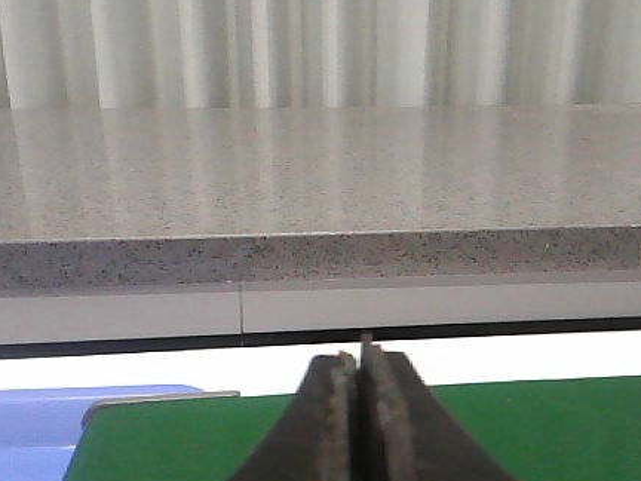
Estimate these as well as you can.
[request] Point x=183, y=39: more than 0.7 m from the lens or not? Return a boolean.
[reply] true
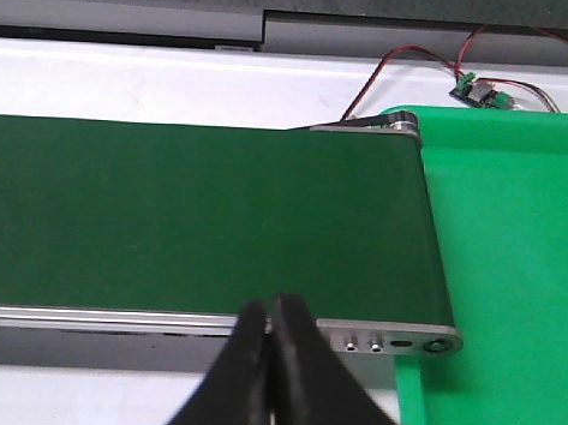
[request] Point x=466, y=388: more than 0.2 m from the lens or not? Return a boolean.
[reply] true
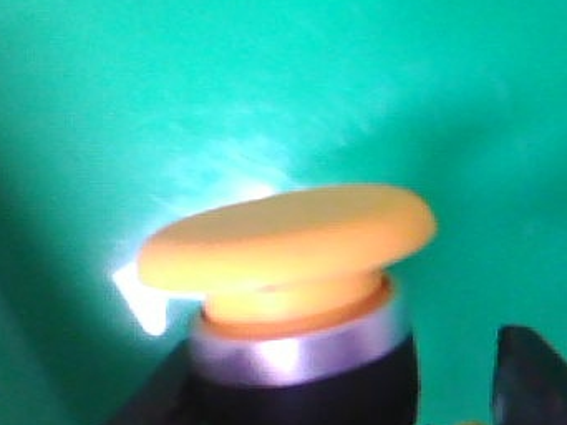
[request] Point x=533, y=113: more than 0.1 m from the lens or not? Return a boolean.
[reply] true
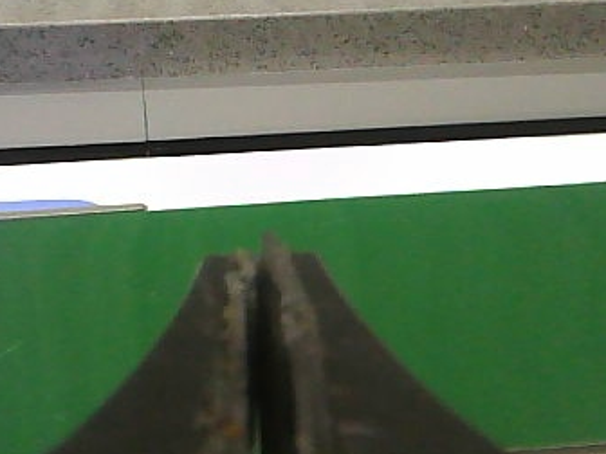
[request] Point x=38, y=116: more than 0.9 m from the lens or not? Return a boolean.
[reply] false
